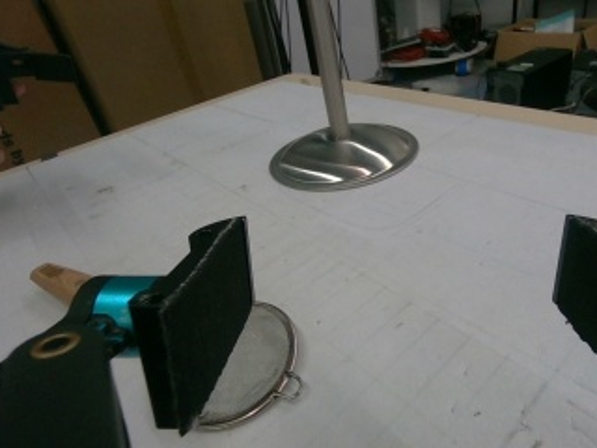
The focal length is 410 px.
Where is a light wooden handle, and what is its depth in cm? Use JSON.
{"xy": [60, 280], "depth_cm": 25.5}
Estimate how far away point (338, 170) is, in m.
0.36
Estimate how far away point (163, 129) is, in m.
0.56
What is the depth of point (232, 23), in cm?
192.4
